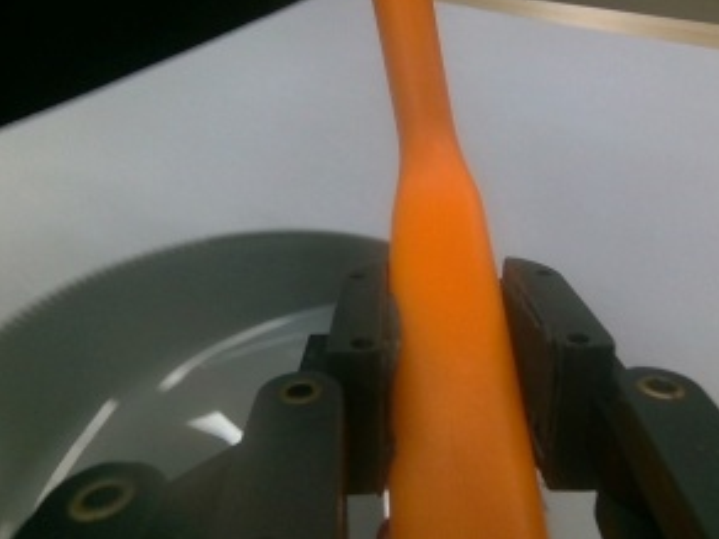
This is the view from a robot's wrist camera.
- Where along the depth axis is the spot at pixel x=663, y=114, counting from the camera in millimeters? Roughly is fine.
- about 266 mm
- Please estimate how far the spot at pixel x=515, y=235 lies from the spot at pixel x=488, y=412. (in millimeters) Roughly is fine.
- about 147 mm
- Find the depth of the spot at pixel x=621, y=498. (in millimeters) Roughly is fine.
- about 64 mm
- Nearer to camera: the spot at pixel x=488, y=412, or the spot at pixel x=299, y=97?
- the spot at pixel x=488, y=412
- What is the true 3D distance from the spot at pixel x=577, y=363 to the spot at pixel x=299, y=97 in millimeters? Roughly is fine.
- about 302 mm
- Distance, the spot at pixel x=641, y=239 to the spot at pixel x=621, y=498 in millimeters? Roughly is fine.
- about 164 mm
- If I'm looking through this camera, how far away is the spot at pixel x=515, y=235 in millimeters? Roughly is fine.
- about 215 mm
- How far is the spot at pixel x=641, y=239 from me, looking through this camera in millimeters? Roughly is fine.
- about 202 mm
